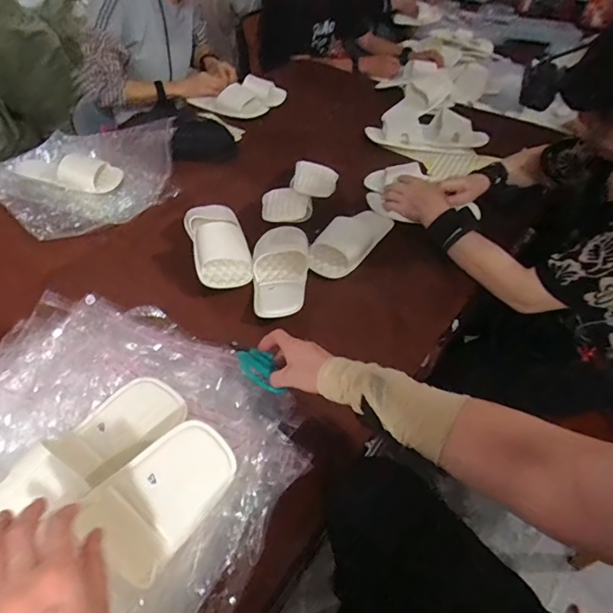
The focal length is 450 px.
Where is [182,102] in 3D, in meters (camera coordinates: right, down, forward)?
(-0.379, -0.621, 1.384)

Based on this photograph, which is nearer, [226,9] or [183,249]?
[183,249]

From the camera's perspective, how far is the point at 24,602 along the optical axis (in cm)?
27.6

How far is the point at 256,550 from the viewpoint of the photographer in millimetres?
459

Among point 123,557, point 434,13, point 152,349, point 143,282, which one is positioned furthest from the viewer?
point 434,13

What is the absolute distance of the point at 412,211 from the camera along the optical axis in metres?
0.897

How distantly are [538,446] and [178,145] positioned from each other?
1363 millimetres

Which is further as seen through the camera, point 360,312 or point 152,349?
point 360,312

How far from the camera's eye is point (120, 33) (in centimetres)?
123.4

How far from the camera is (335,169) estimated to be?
1.059 meters

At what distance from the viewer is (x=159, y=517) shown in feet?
1.488

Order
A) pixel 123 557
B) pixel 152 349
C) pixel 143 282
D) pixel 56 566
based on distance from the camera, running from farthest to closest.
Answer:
pixel 143 282 > pixel 152 349 > pixel 123 557 > pixel 56 566

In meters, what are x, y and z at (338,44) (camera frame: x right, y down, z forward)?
(0.164, -1.344, 2.328)

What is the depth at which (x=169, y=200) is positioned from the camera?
914 mm

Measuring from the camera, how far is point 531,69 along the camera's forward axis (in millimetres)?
758

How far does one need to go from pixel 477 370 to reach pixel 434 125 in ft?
2.189

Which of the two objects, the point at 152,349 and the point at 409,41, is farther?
the point at 409,41

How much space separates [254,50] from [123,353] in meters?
1.870

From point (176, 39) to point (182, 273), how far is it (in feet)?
3.088

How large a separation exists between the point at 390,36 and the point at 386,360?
2.302 meters

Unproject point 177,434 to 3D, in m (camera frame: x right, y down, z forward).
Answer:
(-0.138, 0.136, 0.484)

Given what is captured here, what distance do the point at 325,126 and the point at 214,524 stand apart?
111.1 cm

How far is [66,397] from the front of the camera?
0.545m
